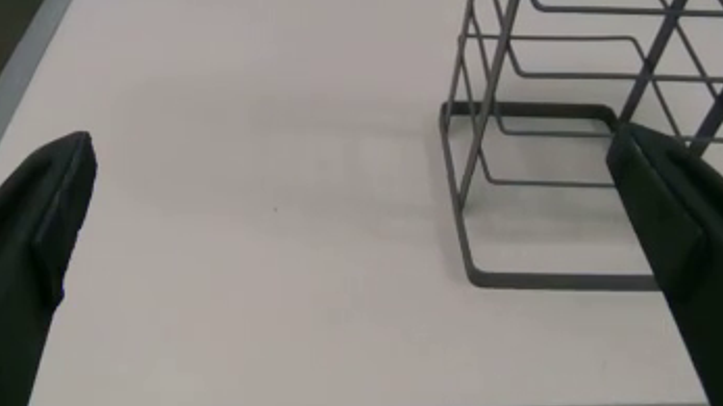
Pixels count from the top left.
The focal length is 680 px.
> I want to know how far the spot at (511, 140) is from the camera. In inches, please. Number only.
17
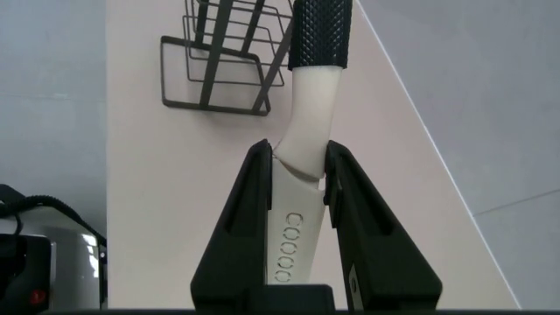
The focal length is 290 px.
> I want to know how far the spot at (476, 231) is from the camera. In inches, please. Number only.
17
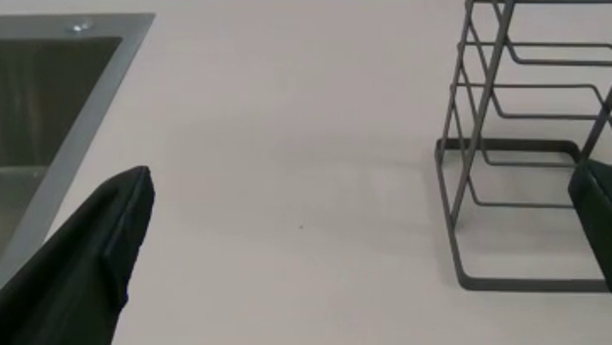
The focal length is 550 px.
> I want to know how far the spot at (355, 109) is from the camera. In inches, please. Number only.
19
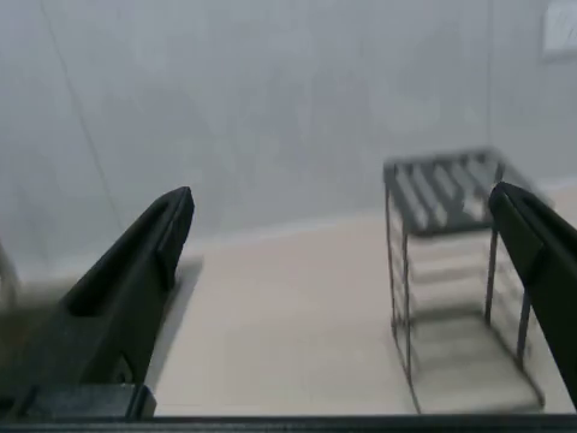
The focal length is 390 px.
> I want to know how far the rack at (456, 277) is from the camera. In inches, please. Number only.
23
